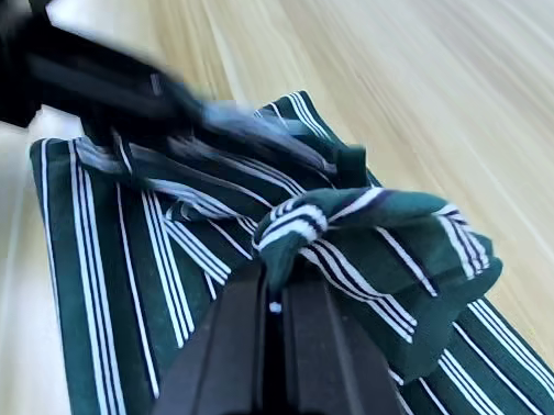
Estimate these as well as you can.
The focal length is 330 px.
the T-shirt at (x=102, y=249) z distance from camera (metres): 0.176
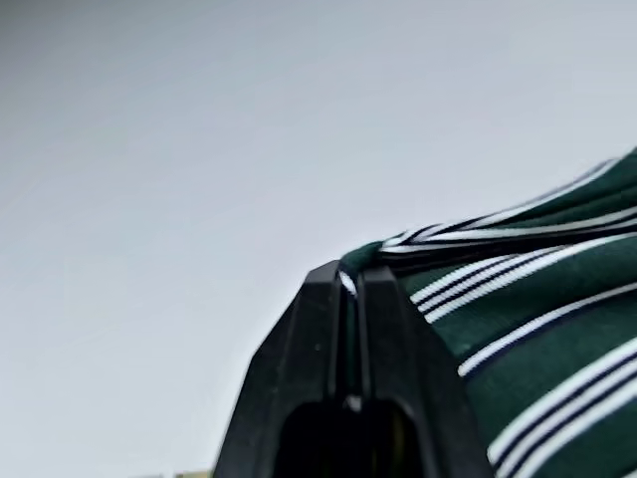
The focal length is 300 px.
the T-shirt at (x=537, y=328) z distance from camera (metres): 0.087
